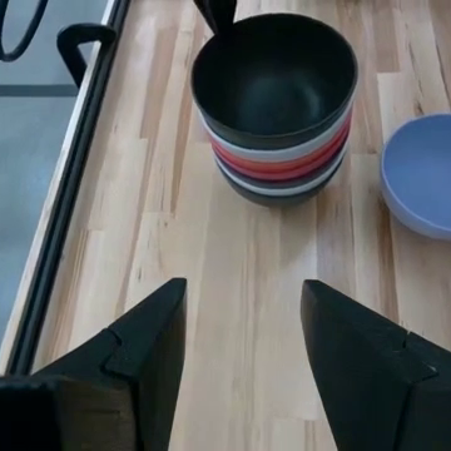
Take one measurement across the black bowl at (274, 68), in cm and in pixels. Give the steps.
Physical span ≈ 15.0 cm
Edges: (192, 81), (356, 81)
Apparent span = 356 − 192 = 164 px
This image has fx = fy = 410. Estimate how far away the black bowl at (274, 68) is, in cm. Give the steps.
Distance = focal length × physical span ÷ apparent span = 410 × 15.0 ÷ 164 = 37.5 cm
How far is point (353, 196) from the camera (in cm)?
51.4
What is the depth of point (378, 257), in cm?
47.6
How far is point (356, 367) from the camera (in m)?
0.073
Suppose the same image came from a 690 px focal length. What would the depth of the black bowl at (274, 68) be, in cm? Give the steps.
Distance = focal length × physical span ÷ apparent span = 690 × 15.0 ÷ 164 = 63.1 cm
